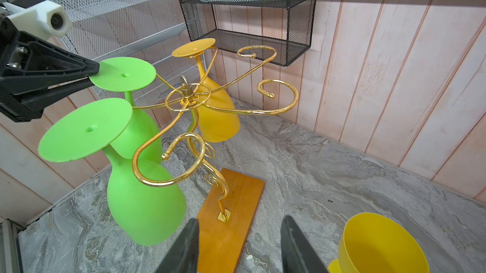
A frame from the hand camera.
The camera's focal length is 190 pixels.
Does the end effector need a leftward or rightward shift to align with the rack seen at (187, 95)? left
If I'm looking through this camera, how far away is the rack seen at (187, 95)? Answer in cm. Roughly is fine. 23
Is the rack seen at (187, 95) higher or lower than the gripper's aim point in the wrist camera, and by what distance? Answer in cm. Roughly is fine. 1 up
